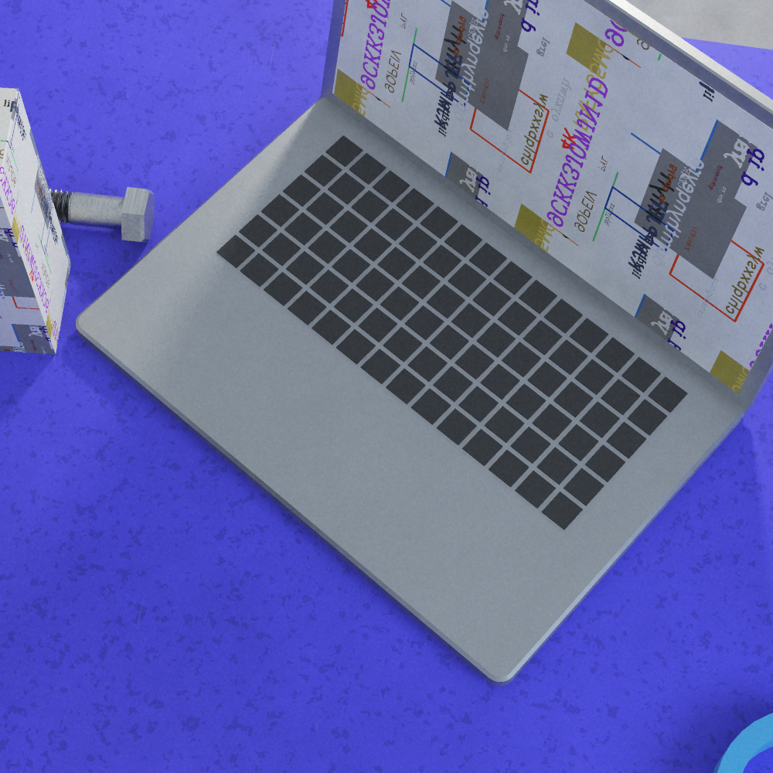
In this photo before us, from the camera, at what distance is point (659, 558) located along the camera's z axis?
94.6 cm

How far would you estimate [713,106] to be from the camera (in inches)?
33.47

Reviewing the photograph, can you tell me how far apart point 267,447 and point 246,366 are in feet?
0.172

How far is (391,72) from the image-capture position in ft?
3.301

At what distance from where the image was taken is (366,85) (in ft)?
3.378

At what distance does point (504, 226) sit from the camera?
102.2 cm

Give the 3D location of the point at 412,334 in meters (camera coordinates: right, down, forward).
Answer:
(0.015, -0.030, 0.993)

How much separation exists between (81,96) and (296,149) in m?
0.144

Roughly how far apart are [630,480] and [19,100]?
0.384 meters

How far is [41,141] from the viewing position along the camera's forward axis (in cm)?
106.4

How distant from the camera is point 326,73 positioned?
1051 millimetres

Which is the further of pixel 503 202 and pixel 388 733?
pixel 503 202

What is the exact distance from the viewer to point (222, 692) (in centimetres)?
91.1

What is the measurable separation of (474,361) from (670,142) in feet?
0.580

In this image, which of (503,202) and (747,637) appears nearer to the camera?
(747,637)

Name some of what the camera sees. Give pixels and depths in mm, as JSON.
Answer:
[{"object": "laptop", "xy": [474, 303], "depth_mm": 1003}]

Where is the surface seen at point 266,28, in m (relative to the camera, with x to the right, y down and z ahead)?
(-0.077, -0.229, 1.105)

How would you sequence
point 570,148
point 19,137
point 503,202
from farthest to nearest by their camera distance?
point 503,202 → point 570,148 → point 19,137
